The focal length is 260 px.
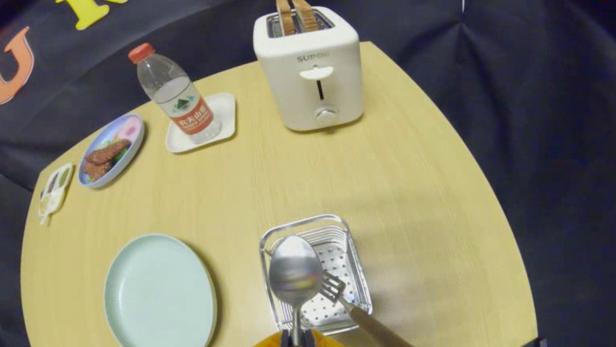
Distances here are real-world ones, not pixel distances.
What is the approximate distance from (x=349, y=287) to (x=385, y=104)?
1.073 feet

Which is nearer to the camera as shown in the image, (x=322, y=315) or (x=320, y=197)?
(x=322, y=315)

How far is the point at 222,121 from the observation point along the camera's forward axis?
42.8cm

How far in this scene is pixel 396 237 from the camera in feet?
0.869

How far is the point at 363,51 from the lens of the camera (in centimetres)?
52.0

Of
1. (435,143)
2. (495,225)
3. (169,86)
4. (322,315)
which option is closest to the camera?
(322,315)

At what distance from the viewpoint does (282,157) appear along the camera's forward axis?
36.5cm

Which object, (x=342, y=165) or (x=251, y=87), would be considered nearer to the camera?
(x=342, y=165)

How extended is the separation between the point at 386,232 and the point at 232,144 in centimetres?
27.6

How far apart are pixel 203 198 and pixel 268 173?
0.103 meters

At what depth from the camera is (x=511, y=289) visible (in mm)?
194

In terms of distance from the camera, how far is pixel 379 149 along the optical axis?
13.62 inches

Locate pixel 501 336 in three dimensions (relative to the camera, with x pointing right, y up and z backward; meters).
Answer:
(0.222, -0.187, -0.163)

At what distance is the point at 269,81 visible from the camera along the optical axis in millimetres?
295

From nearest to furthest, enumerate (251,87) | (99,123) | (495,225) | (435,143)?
(495,225) < (435,143) < (251,87) < (99,123)

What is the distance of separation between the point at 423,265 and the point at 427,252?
0.061ft

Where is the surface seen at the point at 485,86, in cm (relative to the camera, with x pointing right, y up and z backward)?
(51.4, 33.1, -58.3)

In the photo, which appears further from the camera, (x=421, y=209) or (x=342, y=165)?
(x=342, y=165)

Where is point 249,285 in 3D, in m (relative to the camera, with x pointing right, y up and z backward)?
(-0.067, -0.141, -0.259)

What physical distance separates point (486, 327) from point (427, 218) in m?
0.166

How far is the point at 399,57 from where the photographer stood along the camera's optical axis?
0.681m

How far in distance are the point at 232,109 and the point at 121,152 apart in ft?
0.845

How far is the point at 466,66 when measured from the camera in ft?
2.018
